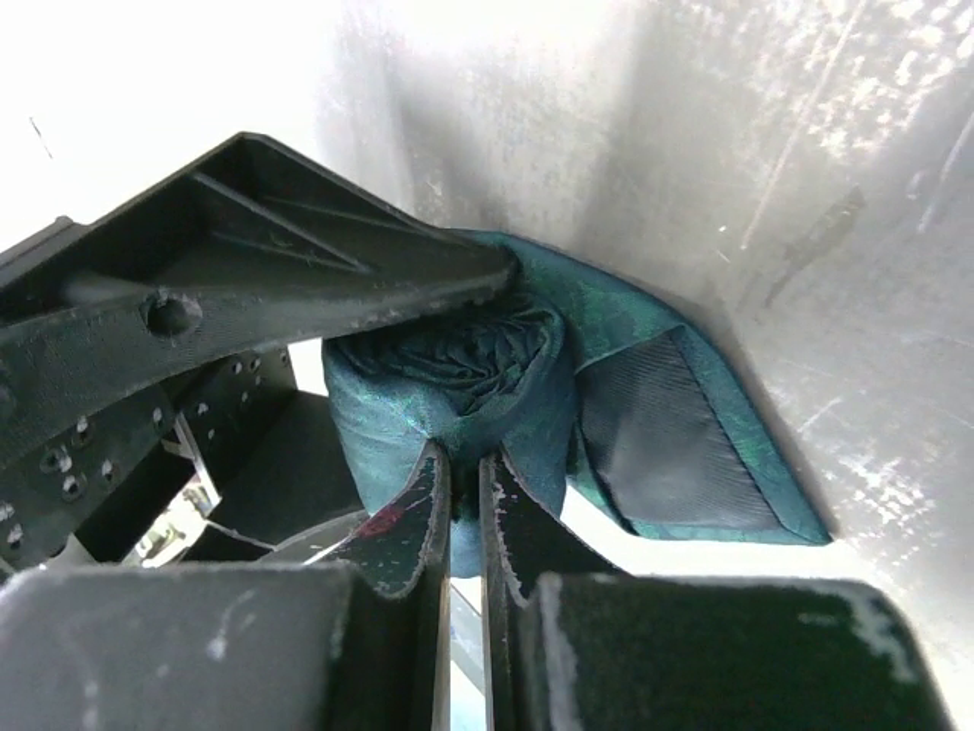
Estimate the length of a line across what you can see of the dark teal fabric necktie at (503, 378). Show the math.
Actual size ~ 9.7 cm
Opposite edges: (325, 362), (747, 401)
Size in pixels = sqrt((747 - 325)**2 + (401 - 362)**2) = 424 px
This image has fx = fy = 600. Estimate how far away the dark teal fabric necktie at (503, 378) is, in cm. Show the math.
Distance = focal length * actual size / size in pixels = 600 * 9.7 / 424 = 13.7 cm
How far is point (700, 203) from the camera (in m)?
0.107
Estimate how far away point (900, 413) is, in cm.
10.0
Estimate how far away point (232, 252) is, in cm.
13.5
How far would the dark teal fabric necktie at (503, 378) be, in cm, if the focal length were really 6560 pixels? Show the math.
Distance = focal length * actual size / size in pixels = 6560 * 9.7 / 424 = 150.1 cm
